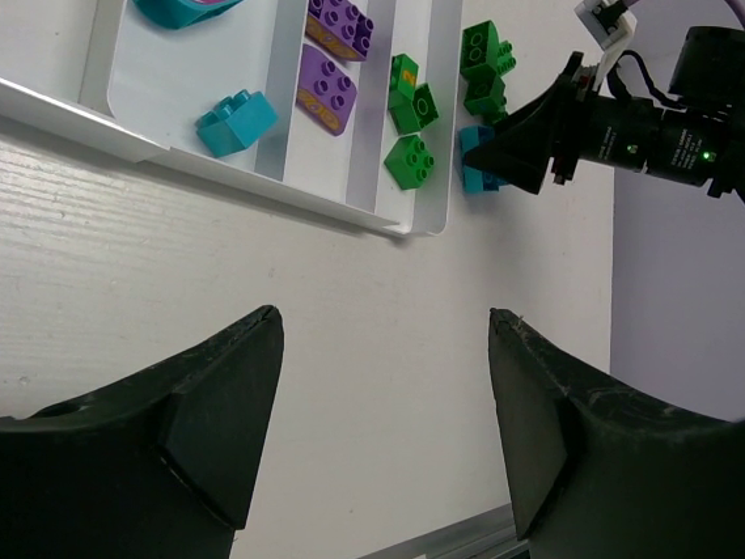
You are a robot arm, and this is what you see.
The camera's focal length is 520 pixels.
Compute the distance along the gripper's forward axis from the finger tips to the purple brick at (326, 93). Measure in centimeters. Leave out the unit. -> 22.4
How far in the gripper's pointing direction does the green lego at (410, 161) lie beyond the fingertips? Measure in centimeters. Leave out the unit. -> 24.0
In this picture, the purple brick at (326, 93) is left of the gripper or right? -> left
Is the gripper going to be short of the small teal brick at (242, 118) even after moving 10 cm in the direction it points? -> Yes.
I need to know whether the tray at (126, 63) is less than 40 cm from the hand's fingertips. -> Yes.
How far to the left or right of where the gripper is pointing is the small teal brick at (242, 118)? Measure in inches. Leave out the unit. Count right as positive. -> -3.3
